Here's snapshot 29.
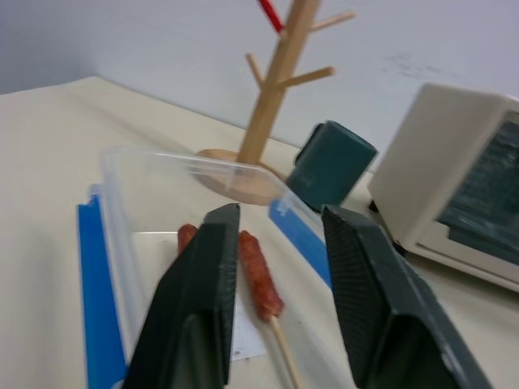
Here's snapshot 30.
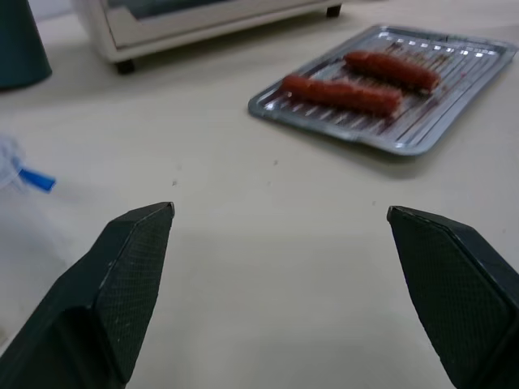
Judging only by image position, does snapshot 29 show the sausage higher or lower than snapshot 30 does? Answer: lower
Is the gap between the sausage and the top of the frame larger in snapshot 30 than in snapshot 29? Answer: no
